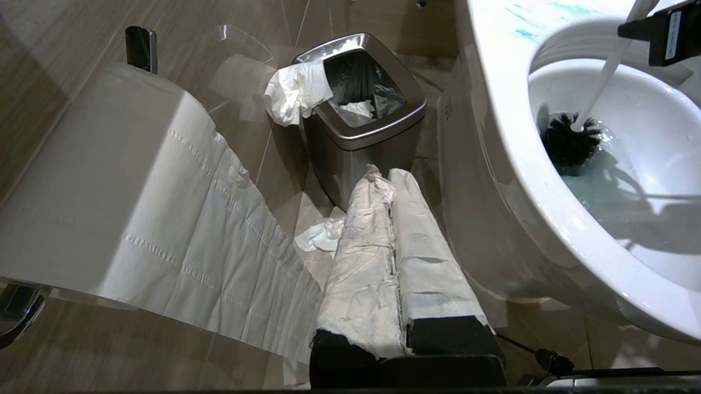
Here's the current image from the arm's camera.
For the spot at (626, 230) versus the toilet paper roll at (99, 180), closer to the camera is the toilet paper roll at (99, 180).
The 3D distance between the spot at (626, 230) and the spot at (134, 215) comes to 23 inches.
Depth-wise, of the spot at (67, 254) and the spot at (391, 69), the nearer is the spot at (67, 254).
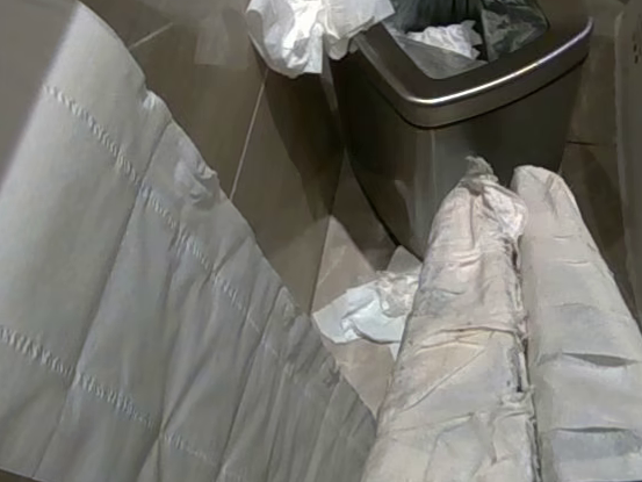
For the spot at (85, 224) versus the spot at (199, 313), closer to the camera is the spot at (85, 224).
The 3D distance between the spot at (36, 138) and the spot at (199, 313) comes to 4 inches.
Depth-wise, of the spot at (303, 259) and the spot at (125, 115), the nearer is the spot at (125, 115).
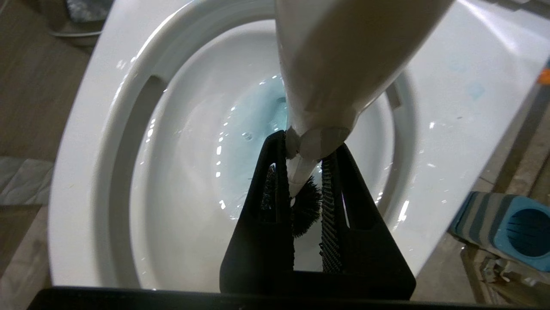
For the spot at (370, 265) versus the spot at (501, 240), closer to the camera is the spot at (370, 265).
The 3D distance between the striped blue-grey holder at (507, 227) and the spot at (185, 113) comes to 22 inches.
Depth-wise, of the spot at (233, 86) and the striped blue-grey holder at (507, 227), the nearer is the spot at (233, 86).
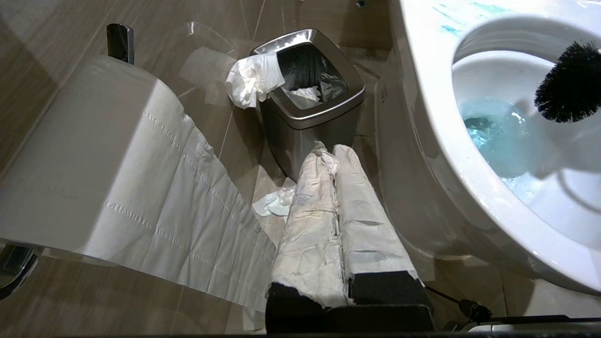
For the spot at (585, 278) versus the toilet roll at (85, 159), closer to the camera is the toilet roll at (85, 159).
The 3D distance between the toilet roll at (85, 159) and the spot at (585, 278) comes to 17 inches.
Depth-wise, of the spot at (581, 287) and the spot at (119, 161), the nearer is the spot at (119, 161).
